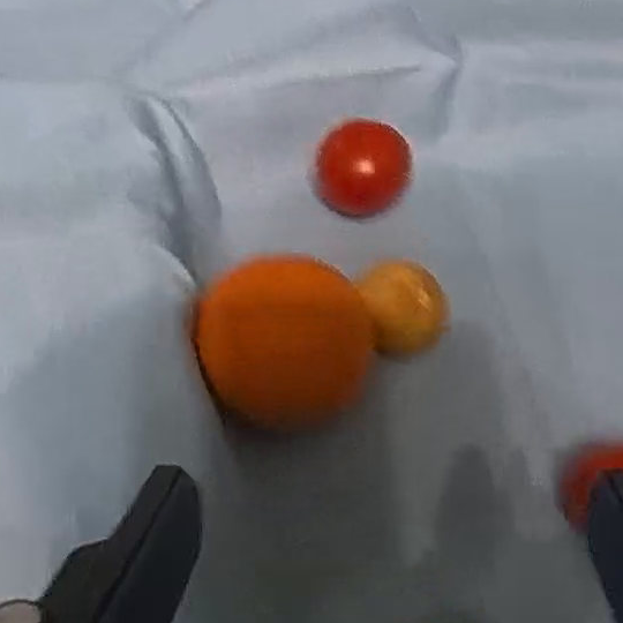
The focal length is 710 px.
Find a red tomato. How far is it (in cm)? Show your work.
Pixel: (361, 167)
Endpoints: (362, 119), (362, 218)
Size in the image = 218 − 119 = 99 px
Real size ≈ 3.2 cm
Depth = focal length × real size / size in the image = 710 × 3.2 / 99 = 22.9 cm
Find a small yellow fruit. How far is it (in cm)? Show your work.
Pixel: (403, 305)
Endpoints: (390, 261), (421, 351)
Size in the image = √((421 − 390)² + (351 − 261)²) = 95 px
Real size ≈ 2.6 cm
Depth = focal length × real size / size in the image = 710 × 2.6 / 95 = 19.4 cm
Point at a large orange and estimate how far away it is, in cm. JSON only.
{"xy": [284, 339], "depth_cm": 16.1}
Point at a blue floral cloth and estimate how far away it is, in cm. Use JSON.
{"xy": [403, 5], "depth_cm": 26.9}
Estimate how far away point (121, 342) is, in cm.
16.2
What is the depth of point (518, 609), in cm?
16.3
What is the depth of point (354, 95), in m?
0.234
